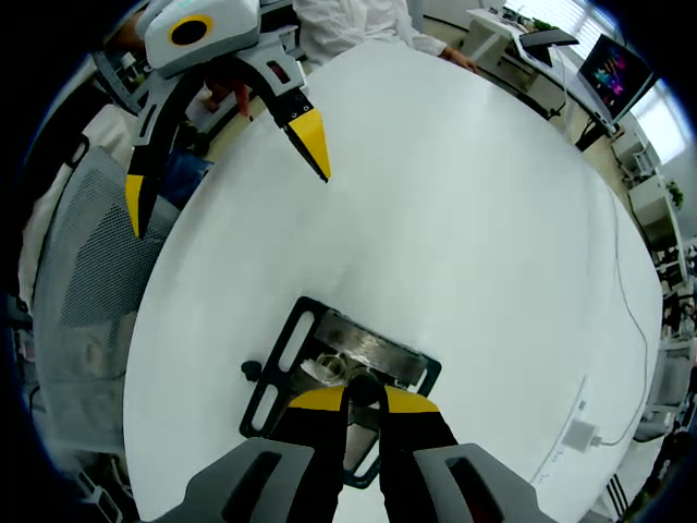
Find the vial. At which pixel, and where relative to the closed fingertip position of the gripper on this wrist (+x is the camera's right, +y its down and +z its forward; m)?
[329, 367], offset (-0.023, -0.003, 0.014)

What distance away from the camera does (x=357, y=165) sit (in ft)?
0.722

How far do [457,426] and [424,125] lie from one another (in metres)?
0.342

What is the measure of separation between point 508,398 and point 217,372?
0.973 feet

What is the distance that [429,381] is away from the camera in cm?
18.0

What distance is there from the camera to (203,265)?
0.195 metres

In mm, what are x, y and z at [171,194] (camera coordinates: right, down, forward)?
(-278, -122, 241)

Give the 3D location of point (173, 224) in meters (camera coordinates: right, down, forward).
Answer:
(-0.226, -0.063, 0.208)

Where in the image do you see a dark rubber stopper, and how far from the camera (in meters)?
(363, 385), 0.117 meters

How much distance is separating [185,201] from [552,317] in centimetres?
51.7

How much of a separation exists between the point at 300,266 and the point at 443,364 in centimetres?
15.6

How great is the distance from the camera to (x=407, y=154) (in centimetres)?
22.6

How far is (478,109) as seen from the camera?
25.4 cm

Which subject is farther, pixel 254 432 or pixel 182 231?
pixel 182 231

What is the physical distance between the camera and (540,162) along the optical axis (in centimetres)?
24.3

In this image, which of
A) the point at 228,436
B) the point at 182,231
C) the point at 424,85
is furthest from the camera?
the point at 424,85

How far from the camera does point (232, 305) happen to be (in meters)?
0.189

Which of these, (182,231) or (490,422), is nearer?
(490,422)

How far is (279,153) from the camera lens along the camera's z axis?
0.220 m
